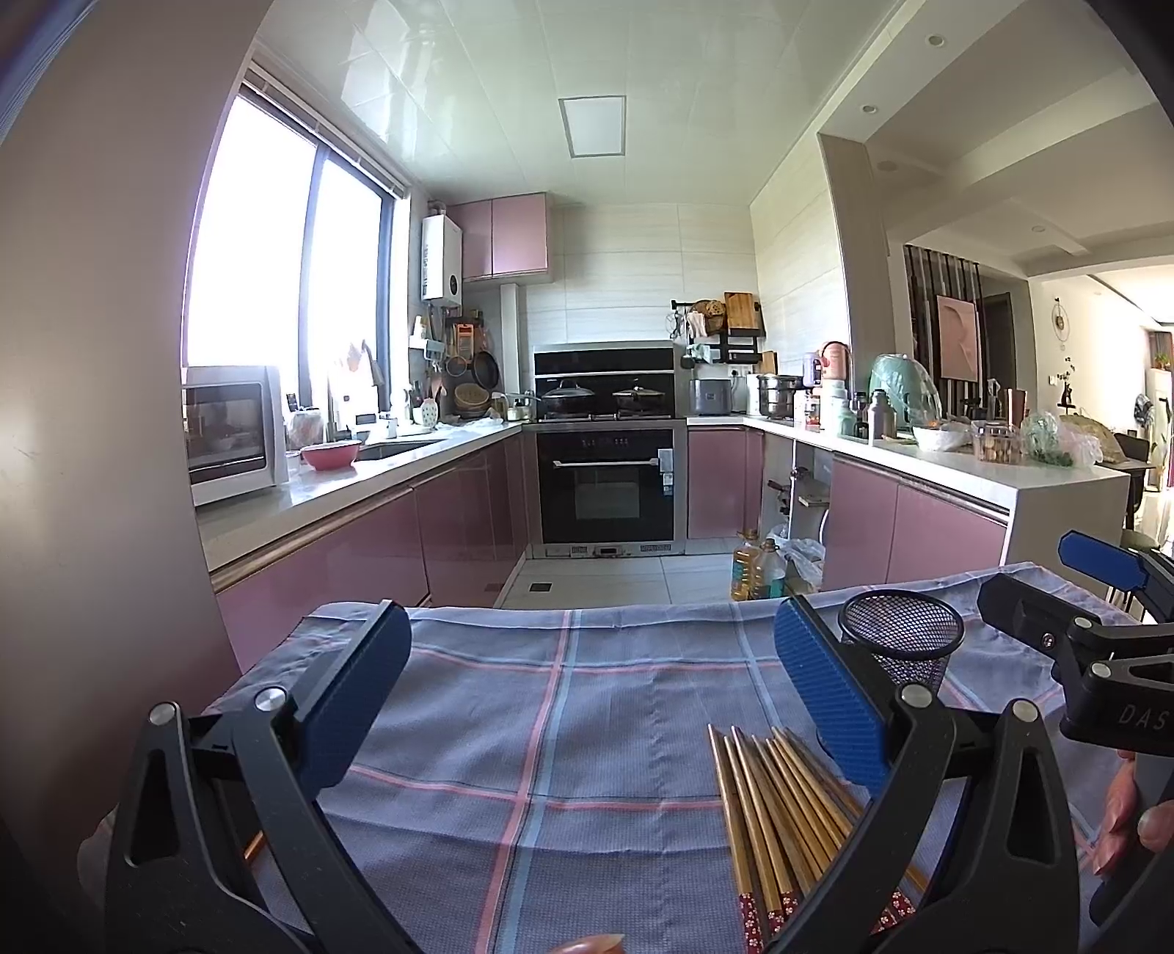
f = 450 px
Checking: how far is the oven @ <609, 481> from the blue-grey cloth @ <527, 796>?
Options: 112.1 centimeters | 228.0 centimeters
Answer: 228.0 centimeters
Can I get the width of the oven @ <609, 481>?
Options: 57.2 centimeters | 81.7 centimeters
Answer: 81.7 centimeters
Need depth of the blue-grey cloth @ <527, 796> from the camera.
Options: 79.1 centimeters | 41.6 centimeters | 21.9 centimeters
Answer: 21.9 centimeters
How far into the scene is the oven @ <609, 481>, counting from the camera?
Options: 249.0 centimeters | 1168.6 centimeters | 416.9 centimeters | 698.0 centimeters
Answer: 249.0 centimeters
